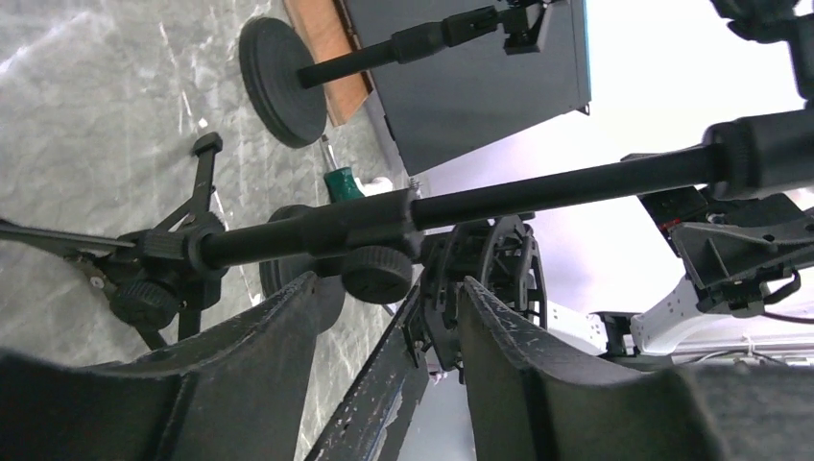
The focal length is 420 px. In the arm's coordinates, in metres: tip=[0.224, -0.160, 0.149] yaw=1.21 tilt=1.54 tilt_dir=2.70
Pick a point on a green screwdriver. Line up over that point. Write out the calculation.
Green screwdriver: at (343, 189)
Spot straight below the gripper: (114, 330)
Offset right in the picture: about 0.148 m
Offset up in the picture: about 0.197 m
Picture right, in the arm's axes = (cos(yaw), sin(yaw)) = (cos(1.21), sin(1.21)) = (0.353, 0.936)
Picture up, in the arm's axes = (-sin(yaw), cos(yaw)) = (-0.936, 0.353)
Move = offset right * picture right + offset up * picture up = 0.148 * (0.353, 0.936) + 0.197 * (-0.936, 0.353) = (-0.132, 0.208) m
New position = tip + move = (0.224, -0.160) + (-0.132, 0.208) = (0.092, 0.048) m
Distance to move = sqrt((-0.132)^2 + 0.208^2) = 0.246 m
Already lined up (within 0.02 m)? 0.246 >= 0.02, so no
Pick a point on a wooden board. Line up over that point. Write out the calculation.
Wooden board: at (318, 24)
Spot straight below the gripper: (114, 330)
Offset right in the picture: about 0.060 m
Offset up in the picture: about 0.352 m
Picture right, in the arm's axes = (cos(yaw), sin(yaw)) = (cos(1.21), sin(1.21)) = (0.353, 0.936)
Picture up, in the arm's axes = (-sin(yaw), cos(yaw)) = (-0.936, 0.353)
Move = offset right * picture right + offset up * picture up = 0.060 * (0.353, 0.936) + 0.352 * (-0.936, 0.353) = (-0.308, 0.180) m
New position = tip + move = (0.224, -0.160) + (-0.308, 0.180) = (-0.084, 0.020) m
Distance to move = sqrt((-0.308)^2 + 0.180^2) = 0.357 m
Already lined up (within 0.02 m)? 0.357 >= 0.02, so no
